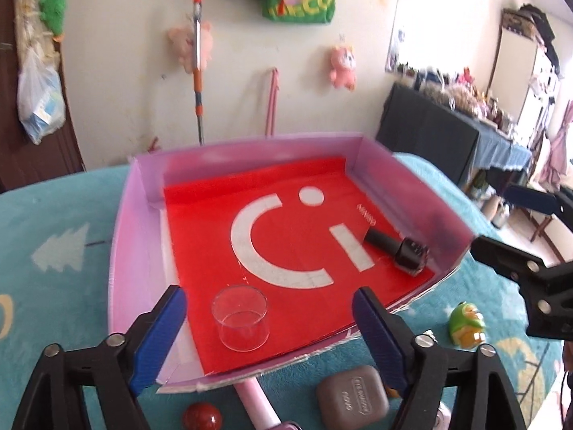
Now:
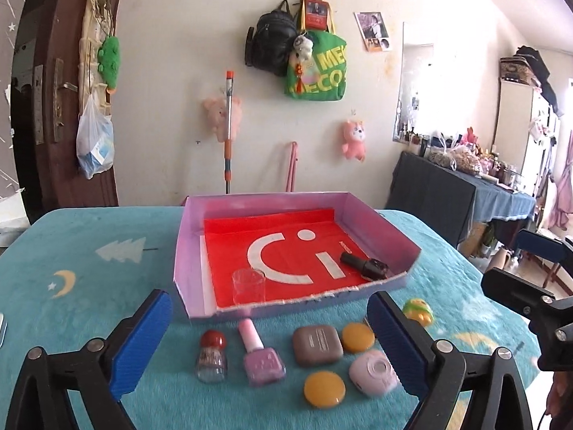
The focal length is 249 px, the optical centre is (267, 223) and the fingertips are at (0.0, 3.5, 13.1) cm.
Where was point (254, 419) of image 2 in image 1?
out of view
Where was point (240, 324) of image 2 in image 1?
[240, 388]
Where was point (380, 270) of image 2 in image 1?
[420, 258]
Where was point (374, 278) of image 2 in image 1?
[412, 269]
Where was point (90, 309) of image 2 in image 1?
[33, 359]
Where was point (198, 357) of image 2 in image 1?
out of view
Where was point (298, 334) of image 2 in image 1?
[327, 389]
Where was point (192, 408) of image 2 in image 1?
out of view
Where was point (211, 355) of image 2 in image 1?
out of view
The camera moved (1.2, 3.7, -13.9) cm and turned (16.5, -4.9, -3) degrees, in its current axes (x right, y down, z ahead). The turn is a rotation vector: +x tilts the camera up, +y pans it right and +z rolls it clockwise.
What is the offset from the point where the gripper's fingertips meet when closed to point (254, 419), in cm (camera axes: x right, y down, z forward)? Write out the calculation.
In image 1: out of view, so can't triangulate
Depth: about 16.0 cm
Right of the camera: about -1.1 cm
Down from the camera: about 16.5 cm
Offset = (right, down, depth) - fingertips = (-1.1, 16.5, 16.0) - (0.0, 3.5, 13.1) = (-1.1, 13.0, 2.9) cm
Between the fingers? no
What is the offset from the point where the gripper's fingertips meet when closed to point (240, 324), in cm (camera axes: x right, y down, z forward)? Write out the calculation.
In image 1: (240, 388)
Lens distortion: too large to triangulate
Depth: about 24.5 cm
Right of the camera: about -2.9 cm
Down from the camera: about 10.6 cm
Offset = (right, down, depth) - fingertips = (-2.9, 10.6, 24.5) - (0.0, 3.5, 13.1) = (-2.9, 7.1, 11.4) cm
Between the fingers? no
